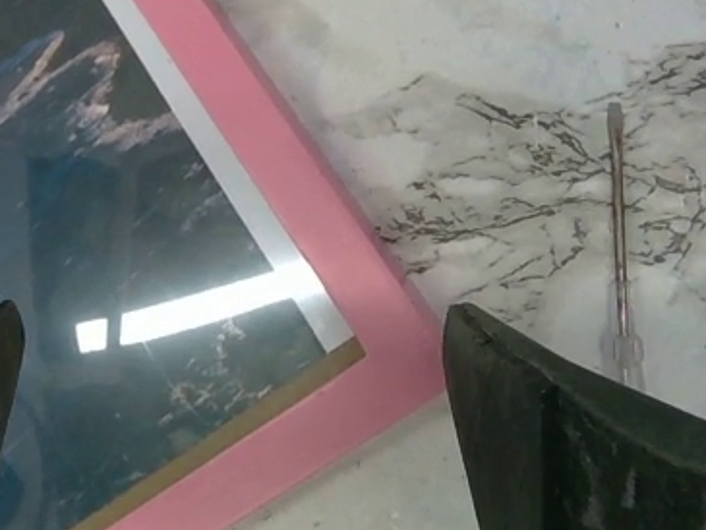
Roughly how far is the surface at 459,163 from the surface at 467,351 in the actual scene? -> Best guess: 0.113 m.
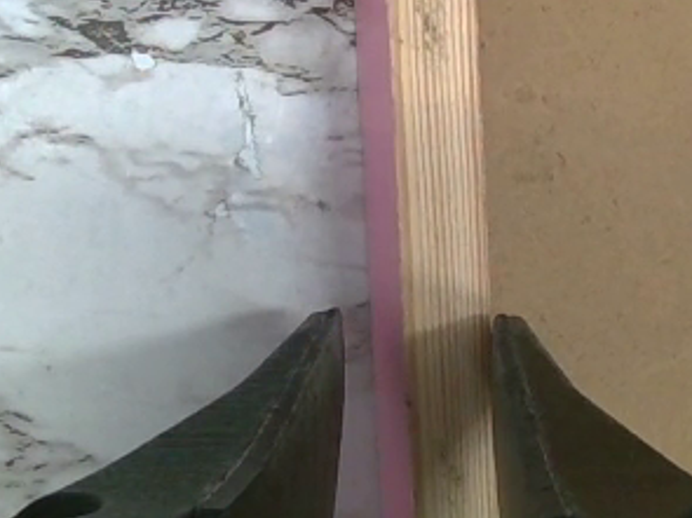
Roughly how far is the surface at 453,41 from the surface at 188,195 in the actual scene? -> Best guess: 0.052 m.
